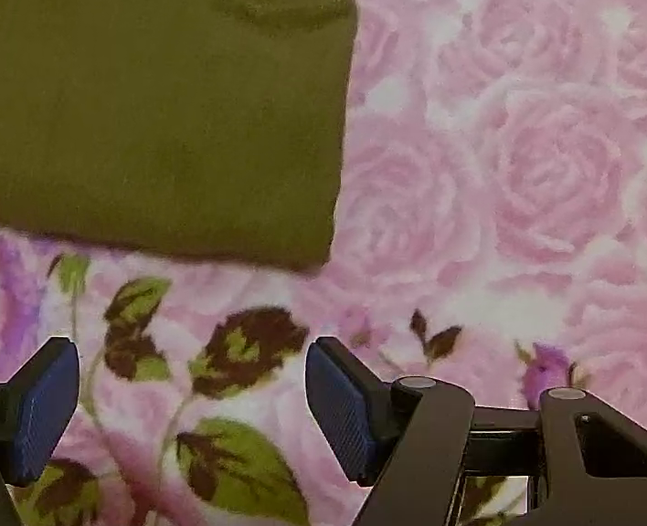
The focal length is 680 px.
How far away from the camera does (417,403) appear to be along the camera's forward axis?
0.333ft

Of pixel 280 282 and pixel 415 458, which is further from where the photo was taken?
pixel 280 282

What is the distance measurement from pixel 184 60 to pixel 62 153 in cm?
8.2

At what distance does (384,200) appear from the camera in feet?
1.25

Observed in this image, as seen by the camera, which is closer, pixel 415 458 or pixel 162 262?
pixel 415 458

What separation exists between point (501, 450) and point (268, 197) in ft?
0.85

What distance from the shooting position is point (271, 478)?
0.34 m

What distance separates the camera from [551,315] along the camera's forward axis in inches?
14.44

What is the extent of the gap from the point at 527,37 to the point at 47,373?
1.282 ft

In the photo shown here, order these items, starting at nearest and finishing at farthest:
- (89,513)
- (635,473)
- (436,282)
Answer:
(635,473), (89,513), (436,282)

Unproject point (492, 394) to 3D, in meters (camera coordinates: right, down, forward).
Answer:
(0.091, 0.070, 0.354)

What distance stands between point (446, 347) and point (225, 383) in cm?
11.7

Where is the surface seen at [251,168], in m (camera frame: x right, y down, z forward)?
(-0.036, -0.048, 0.345)

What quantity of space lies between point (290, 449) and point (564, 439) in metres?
0.27

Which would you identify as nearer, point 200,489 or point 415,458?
point 415,458

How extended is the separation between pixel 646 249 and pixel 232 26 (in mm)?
273

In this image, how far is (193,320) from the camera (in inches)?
14.15

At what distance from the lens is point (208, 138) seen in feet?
1.13

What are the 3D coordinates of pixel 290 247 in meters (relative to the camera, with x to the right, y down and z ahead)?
(-0.017, -0.008, 0.344)

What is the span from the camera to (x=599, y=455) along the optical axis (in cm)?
8.8

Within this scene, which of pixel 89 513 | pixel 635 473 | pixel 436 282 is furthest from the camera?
pixel 436 282

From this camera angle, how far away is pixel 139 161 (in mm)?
343

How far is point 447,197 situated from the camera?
0.38 m
